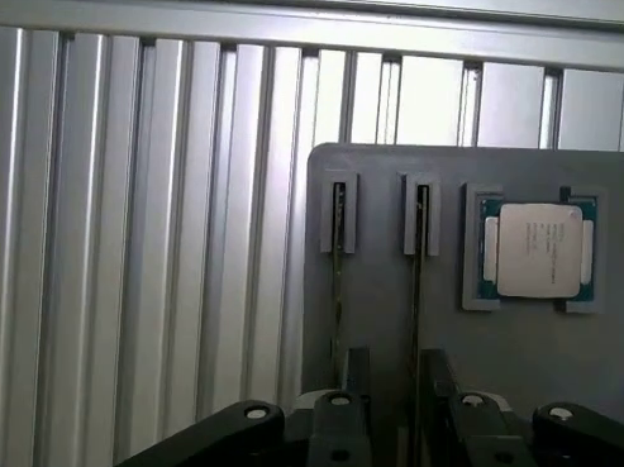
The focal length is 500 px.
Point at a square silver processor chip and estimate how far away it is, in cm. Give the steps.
Location: (539, 237)
Edges: (538, 298), (541, 204)
Apparent size = √((541 − 538)² + (298 − 204)²) = 94 px
Real size ≈ 4.2 cm
Depth = focal length × real size / apparent size = 500 × 4.2 / 94 = 22.3 cm
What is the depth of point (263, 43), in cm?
24.4
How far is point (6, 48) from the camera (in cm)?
24.3
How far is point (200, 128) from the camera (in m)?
0.244
